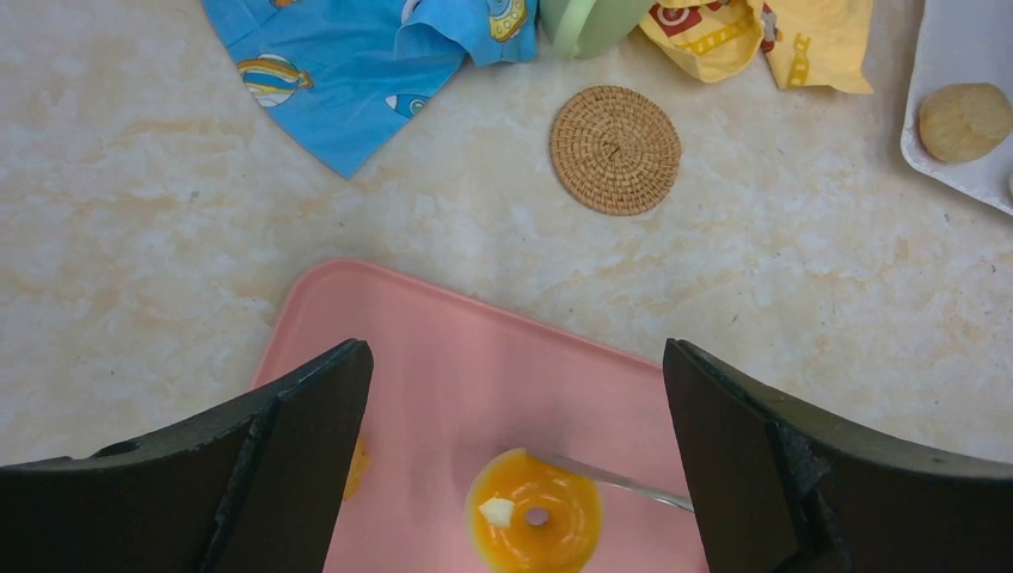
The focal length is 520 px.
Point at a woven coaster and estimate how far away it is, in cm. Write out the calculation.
Position in the image: (613, 137)
Edges: (552, 125), (675, 174)
Apparent size = sqrt((675 - 552)**2 + (174 - 125)**2) = 132 px
True size ~ 9.7 cm
Distance from the camera = focal length * true size / apparent size = 520 * 9.7 / 132 = 38.2 cm
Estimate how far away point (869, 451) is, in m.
0.071
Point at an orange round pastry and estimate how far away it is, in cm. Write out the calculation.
Position in the image: (533, 506)
Edges: (467, 510), (601, 510)
Apparent size = 601 - 467 = 134 px
True size ~ 6.7 cm
Distance from the camera = focal length * true size / apparent size = 520 * 6.7 / 134 = 26.0 cm
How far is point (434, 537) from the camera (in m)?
0.304
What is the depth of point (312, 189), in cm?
33.0
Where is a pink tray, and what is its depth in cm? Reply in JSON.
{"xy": [493, 384], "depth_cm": 32.6}
